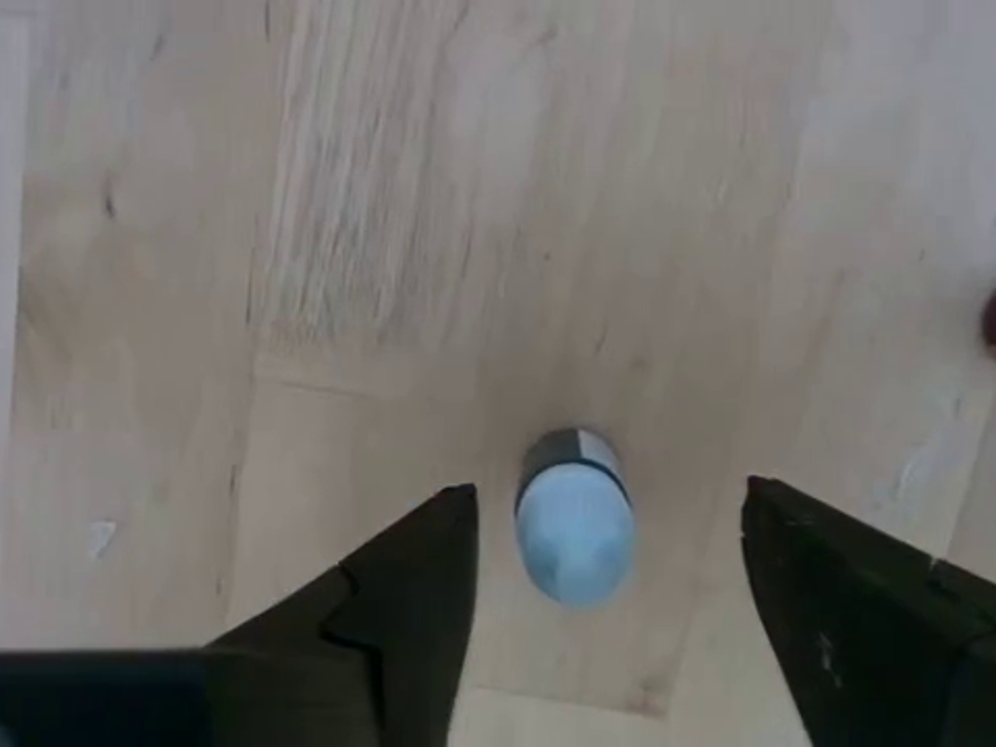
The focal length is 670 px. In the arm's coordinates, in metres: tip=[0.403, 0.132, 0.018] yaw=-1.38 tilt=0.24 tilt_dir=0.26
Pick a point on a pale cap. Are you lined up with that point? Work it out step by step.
Pale cap: at (571, 515)
Going straight down, the gripper lands at: (605, 497)
Gap right in the picture: about -0.006 m
Gap up in the picture: about 0.002 m
Picture right, in the arm's axes = (cos(yaw), sin(yaw)) = (cos(-1.38), sin(-1.38)) = (0.190, -0.982)
Picture up, in the arm's axes = (-sin(yaw), cos(yaw)) = (0.982, 0.190)
Move = gap right * picture right + gap up * picture up = -0.006 * (0.190, -0.982) + 0.002 * (0.982, 0.190) = (0.001, 0.006) m
Goal = tip + move = (0.403, 0.132) + (0.001, 0.006) = (0.404, 0.138) m
Distance to move = sqrt(0.001^2 + 0.006^2) = 0.006 m
Lined up (within 0.02 m)? 0.006 < 0.02, so yes
